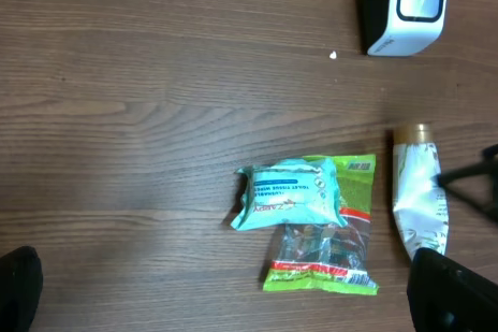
sideways move to the gold cap near x=414, y=132 - 254 mm right
distance from fingertips to the green packet near x=319, y=262 - 349 mm
depth to the gold cap near x=414, y=132 - 452 mm
